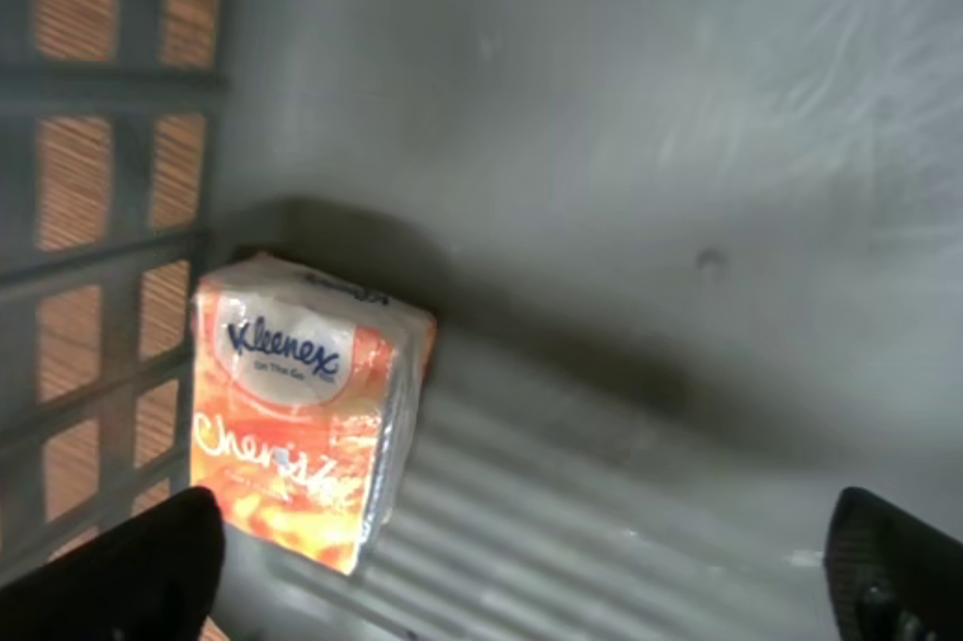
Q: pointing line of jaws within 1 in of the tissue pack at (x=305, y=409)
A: Nope
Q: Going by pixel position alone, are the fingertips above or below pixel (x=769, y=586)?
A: Above
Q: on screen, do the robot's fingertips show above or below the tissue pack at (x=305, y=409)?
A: Below
